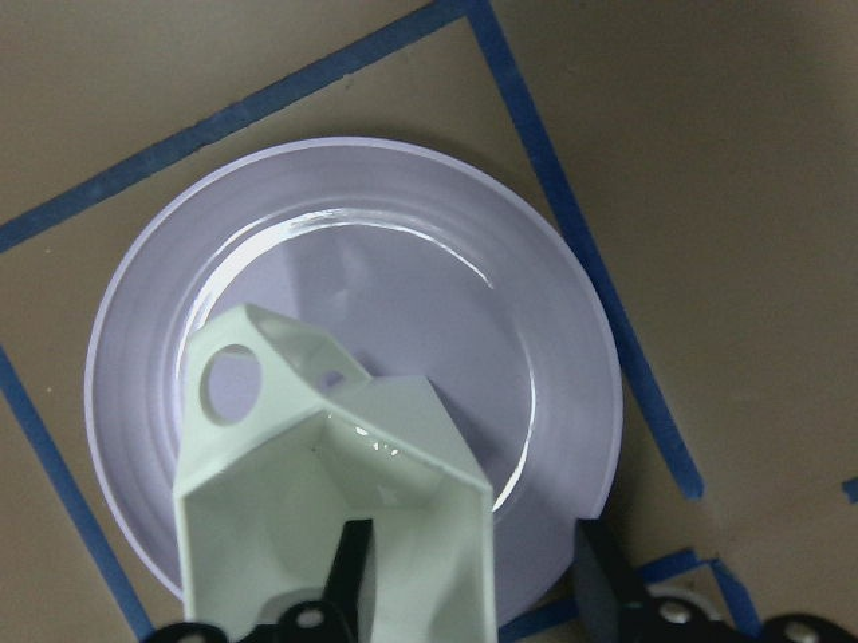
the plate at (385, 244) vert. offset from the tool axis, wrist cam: up 7.9 cm
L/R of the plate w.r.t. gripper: left
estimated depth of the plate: 24.3 cm
